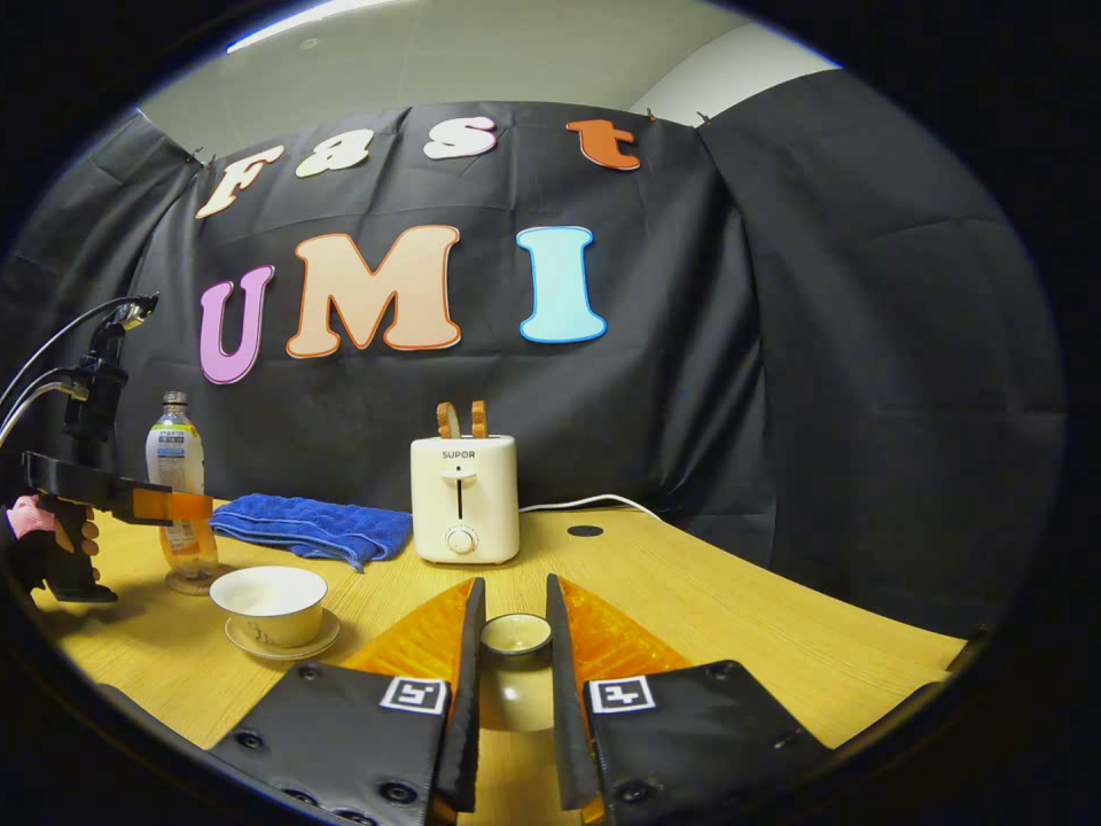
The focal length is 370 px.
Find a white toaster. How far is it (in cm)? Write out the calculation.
Position in the image: (463, 498)
Edge pixels: (413, 502), (516, 498)
Size in the image = √((516 − 413)² + (502 − 498)²) = 103 px
Physical size ≈ 12.6 cm
Depth = focal length × physical size / size in the image = 370 × 12.6 / 103 = 45.3 cm
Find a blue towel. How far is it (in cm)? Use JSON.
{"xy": [310, 527], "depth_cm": 44.0}
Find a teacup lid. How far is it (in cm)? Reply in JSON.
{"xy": [516, 634], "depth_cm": 11.0}
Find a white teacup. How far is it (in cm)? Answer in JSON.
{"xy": [268, 602], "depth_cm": 19.3}
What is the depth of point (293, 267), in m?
0.688
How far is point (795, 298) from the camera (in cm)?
53.5
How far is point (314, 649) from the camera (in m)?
0.182
